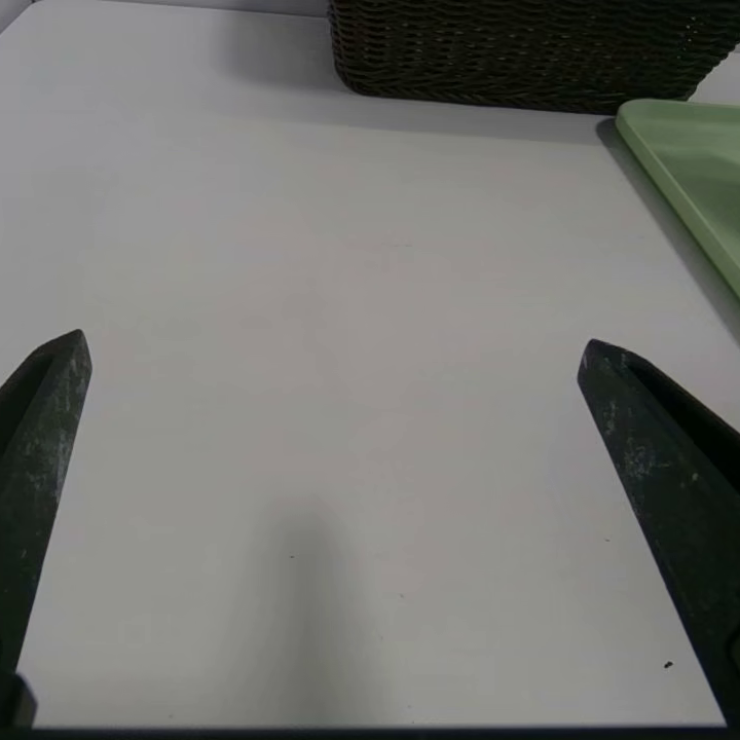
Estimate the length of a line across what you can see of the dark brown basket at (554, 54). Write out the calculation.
True size ≈ 24.1 cm
Edge pixels: (334, 57), (724, 57)
Size in pixels = 724 − 334 = 390 px
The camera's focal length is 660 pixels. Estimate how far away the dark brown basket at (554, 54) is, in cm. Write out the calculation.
Depth = focal length × true size / size in pixels = 660 × 24.1 / 390 = 40.8 cm
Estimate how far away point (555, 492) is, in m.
0.217
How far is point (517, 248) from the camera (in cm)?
32.1
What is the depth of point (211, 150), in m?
0.374
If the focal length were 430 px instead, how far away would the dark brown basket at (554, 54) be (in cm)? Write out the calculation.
Depth = focal length × true size / size in pixels = 430 × 24.1 / 390 = 26.6 cm
